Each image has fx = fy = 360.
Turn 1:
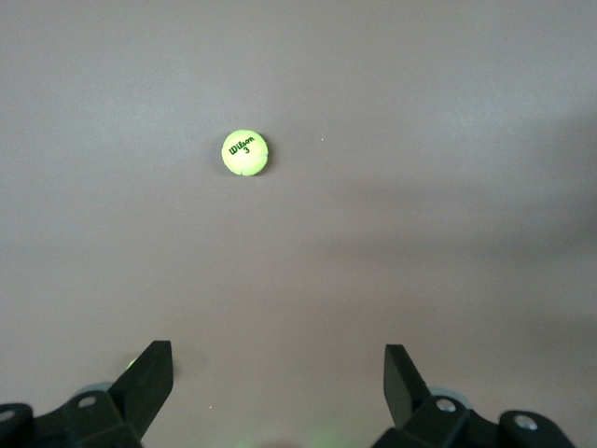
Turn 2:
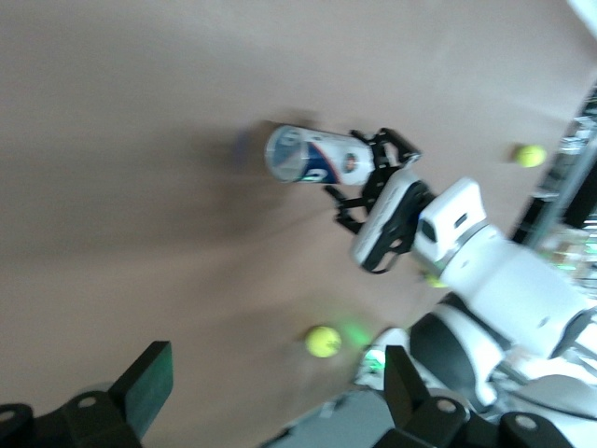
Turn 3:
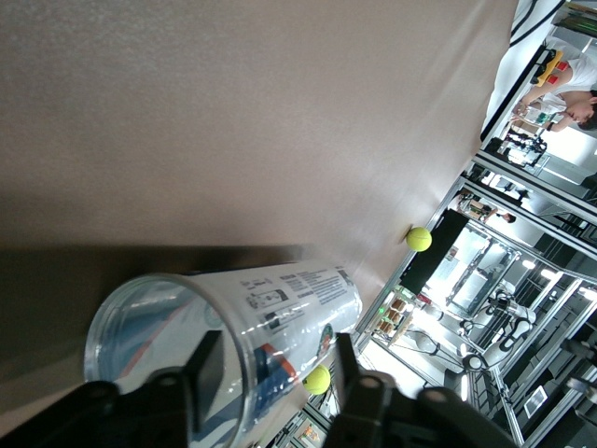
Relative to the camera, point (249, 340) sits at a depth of 5.3 inches.
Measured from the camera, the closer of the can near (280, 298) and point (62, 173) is point (62, 173).
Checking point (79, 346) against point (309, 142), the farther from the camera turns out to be point (309, 142).
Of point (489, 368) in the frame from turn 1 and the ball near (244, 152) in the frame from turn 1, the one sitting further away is point (489, 368) in the frame from turn 1.
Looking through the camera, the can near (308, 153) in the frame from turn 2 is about 18.5 inches away.
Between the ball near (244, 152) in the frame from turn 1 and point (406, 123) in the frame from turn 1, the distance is 10.4 inches.
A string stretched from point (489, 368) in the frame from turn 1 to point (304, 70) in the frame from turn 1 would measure 24.7 inches.
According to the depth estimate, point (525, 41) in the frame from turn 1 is 22.0 inches from the camera.
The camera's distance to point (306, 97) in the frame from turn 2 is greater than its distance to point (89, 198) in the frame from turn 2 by 4.8 inches.
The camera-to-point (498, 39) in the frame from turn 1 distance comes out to 22.0 inches.
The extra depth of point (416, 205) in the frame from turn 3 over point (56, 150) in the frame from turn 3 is 28.7 inches.
